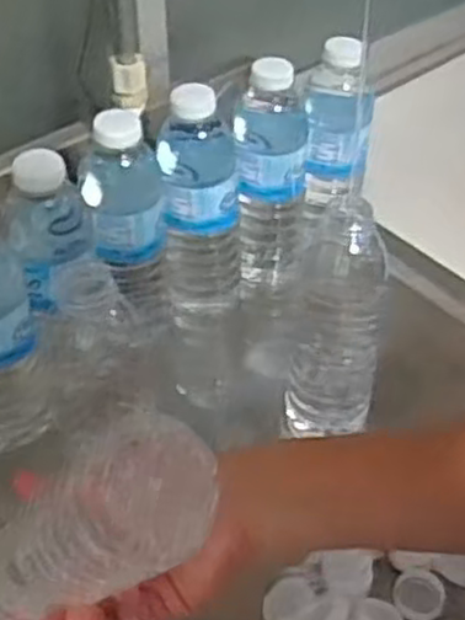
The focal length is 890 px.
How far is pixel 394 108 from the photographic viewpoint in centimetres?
102.4

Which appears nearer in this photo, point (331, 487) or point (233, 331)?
point (331, 487)

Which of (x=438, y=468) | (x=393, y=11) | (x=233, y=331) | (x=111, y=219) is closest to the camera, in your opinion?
(x=438, y=468)

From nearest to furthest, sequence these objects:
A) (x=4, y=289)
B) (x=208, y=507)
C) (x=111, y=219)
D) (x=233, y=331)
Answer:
(x=208, y=507), (x=4, y=289), (x=111, y=219), (x=233, y=331)

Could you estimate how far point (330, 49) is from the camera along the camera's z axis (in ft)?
2.176

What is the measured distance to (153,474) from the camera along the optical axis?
0.360 meters

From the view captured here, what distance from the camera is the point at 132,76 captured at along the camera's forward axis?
2.162 ft

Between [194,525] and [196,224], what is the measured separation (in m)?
0.338

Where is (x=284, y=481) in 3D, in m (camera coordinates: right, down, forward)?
(0.027, 0.087, 0.463)

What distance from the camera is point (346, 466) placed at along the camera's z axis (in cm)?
46.3

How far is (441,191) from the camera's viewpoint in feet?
3.256

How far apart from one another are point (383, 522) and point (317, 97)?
0.391m

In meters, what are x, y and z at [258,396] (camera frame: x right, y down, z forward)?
(0.022, 0.069, 0.722)

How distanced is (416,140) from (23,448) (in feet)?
1.915

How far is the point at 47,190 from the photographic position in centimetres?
56.6

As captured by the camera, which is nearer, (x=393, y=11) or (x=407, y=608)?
(x=407, y=608)

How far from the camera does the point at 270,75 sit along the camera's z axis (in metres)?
0.639

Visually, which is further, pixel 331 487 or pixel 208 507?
pixel 331 487

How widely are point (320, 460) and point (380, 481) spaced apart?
0.109 ft

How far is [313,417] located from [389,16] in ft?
2.602

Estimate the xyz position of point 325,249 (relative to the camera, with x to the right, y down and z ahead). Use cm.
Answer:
(7.9, -5.2, 75.1)

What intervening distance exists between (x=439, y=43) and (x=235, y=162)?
1.787 feet

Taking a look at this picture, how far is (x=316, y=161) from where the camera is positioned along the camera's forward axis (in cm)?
71.1
